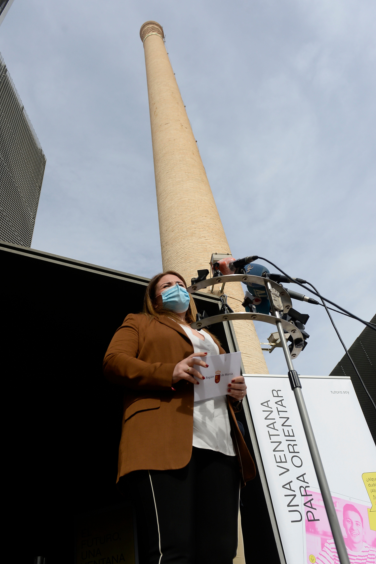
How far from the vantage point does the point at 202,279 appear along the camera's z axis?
6.22ft

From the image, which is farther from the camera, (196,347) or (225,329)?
(225,329)

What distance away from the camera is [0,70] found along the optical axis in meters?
7.85

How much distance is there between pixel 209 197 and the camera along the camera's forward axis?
6684mm

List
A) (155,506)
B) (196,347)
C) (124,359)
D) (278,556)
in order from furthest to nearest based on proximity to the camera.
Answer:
(278,556) → (196,347) → (124,359) → (155,506)

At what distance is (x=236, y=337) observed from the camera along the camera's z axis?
3414mm

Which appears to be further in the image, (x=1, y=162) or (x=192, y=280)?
(x=1, y=162)

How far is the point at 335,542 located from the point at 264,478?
98 centimetres

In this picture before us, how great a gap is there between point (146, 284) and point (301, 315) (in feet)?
2.98

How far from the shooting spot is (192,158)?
744 cm

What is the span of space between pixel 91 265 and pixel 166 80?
9.39 meters

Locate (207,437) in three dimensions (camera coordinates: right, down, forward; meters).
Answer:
(0.06, 0.50, 1.24)

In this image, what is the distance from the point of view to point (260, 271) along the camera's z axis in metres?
2.16

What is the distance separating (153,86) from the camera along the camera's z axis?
393 inches

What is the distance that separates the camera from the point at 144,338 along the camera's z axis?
58.7 inches

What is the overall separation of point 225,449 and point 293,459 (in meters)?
1.29

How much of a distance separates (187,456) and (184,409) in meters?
0.15

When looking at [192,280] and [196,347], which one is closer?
[196,347]

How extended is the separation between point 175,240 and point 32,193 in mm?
3521

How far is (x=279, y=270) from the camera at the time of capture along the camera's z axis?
2123mm

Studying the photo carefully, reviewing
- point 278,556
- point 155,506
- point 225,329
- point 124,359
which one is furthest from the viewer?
point 225,329

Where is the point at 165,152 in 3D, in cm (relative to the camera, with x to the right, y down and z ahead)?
(-44, -253, 762)

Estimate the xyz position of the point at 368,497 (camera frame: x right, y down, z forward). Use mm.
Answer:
(1118, 1339, 2362)
